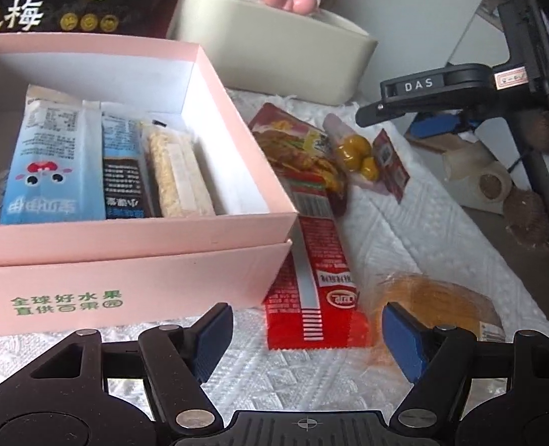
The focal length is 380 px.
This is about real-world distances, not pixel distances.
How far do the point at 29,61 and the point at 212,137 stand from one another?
15.9cm

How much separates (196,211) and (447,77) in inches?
7.37

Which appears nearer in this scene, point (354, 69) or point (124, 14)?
point (124, 14)

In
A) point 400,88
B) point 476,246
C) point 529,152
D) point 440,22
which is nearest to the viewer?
point 529,152

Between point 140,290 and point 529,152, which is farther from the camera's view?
point 529,152

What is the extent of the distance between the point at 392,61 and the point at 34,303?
3.678ft

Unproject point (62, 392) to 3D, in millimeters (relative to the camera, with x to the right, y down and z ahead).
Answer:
(-45, 35, 64)

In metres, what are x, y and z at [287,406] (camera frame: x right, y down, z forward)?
(0.005, 0.087, 0.163)

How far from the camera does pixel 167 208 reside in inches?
7.90

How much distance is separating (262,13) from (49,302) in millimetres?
320

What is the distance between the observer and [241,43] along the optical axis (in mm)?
350

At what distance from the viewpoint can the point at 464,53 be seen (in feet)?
3.364

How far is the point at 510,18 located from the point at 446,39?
38.21 inches

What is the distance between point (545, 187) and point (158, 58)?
0.302 m

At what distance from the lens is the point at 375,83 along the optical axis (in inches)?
41.95

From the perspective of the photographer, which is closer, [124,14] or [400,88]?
[400,88]

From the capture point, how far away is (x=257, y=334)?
18.9 centimetres

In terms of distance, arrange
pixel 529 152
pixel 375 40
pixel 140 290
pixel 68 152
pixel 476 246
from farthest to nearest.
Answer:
pixel 375 40 → pixel 476 246 → pixel 529 152 → pixel 68 152 → pixel 140 290

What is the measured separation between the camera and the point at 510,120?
0.226 metres

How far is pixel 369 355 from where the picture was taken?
0.655 feet

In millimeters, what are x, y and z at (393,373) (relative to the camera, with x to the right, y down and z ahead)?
(67, 86, 195)

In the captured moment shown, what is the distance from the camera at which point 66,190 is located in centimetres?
17.1

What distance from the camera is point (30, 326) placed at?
13.8cm
